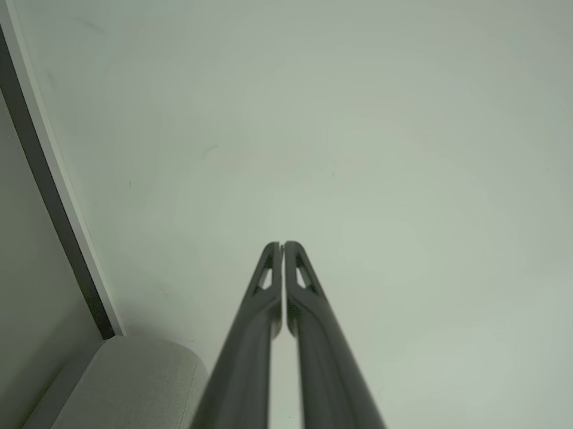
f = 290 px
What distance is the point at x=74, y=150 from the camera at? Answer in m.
0.554

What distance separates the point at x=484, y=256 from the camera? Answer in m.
0.682

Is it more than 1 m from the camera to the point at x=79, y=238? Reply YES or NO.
NO.

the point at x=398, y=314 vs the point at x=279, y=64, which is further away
point at x=398, y=314

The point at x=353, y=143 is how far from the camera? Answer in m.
0.564

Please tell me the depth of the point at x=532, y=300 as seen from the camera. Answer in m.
0.739

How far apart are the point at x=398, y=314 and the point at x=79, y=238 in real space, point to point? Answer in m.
0.802

